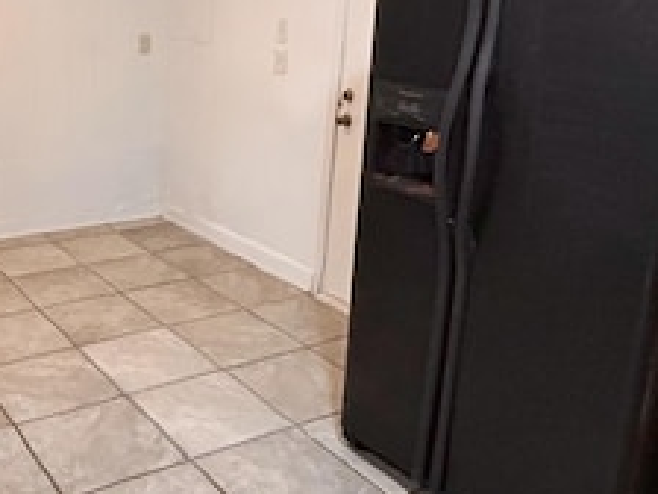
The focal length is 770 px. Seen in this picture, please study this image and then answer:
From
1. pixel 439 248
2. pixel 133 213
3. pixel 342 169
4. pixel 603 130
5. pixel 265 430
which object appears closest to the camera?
pixel 603 130

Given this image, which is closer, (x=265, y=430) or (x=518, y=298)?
(x=518, y=298)

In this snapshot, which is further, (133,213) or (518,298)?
(133,213)

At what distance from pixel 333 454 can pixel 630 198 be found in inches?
51.0

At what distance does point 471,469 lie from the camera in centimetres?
238

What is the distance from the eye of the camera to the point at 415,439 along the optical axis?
2.50m

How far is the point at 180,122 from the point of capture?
472cm

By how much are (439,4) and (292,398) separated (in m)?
1.55

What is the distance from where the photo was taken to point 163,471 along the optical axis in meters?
2.47

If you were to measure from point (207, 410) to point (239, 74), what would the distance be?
2051mm

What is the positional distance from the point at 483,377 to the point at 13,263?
269 centimetres

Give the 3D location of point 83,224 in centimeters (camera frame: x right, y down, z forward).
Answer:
(-155, -13, 467)

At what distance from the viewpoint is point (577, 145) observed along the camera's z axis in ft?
6.54

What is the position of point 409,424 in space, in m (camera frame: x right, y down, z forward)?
(0.20, 0.52, 2.52)

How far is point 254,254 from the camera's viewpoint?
434 centimetres

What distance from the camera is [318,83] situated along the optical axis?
3764mm

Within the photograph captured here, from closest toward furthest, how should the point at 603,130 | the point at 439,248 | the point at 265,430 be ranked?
the point at 603,130
the point at 439,248
the point at 265,430

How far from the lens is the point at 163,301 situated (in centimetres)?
372

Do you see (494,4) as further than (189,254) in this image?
No

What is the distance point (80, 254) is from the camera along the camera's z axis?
13.8 feet

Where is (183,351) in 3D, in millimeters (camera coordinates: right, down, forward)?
(-627, 436, 3257)

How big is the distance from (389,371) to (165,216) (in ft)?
9.15

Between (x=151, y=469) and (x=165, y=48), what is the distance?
2.97 metres
